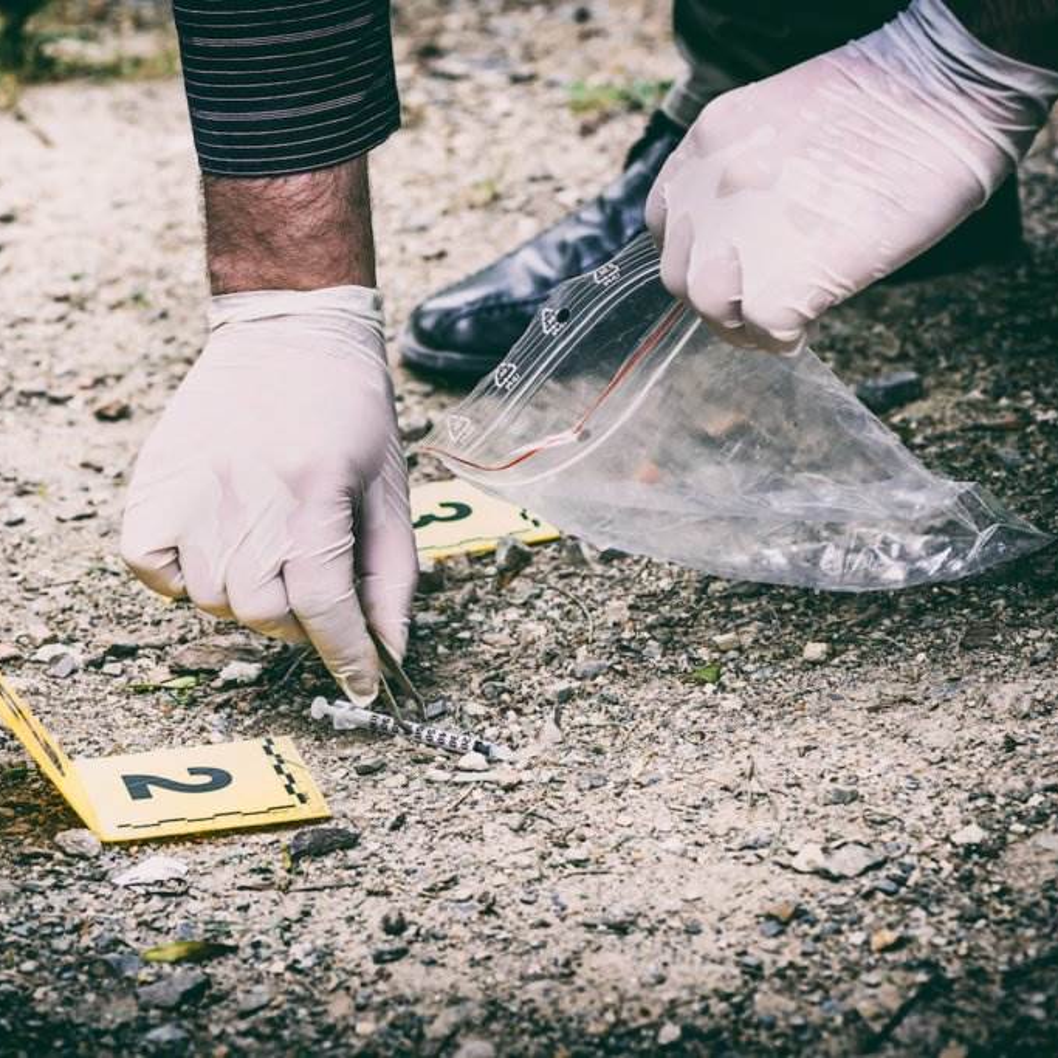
range the spot at pixel 498,683 to the clear plastic evidence bag at pixel 711,449:
124mm.
d(the yellow evidence marker at pixel 81,783, the metal tweezers at pixel 400,683):
133mm.
the black leather shoe at pixel 598,236 depth from viewpoint:
1042mm.
the syringe depth value:
794mm.
camera depth of the clear plastic evidence bag:
841mm.
line length the white latex glove at pixel 282,480 to the syringe at pixel 403,727:
101mm.
camera depth of the white latex glove at pixel 282,480:
777mm.
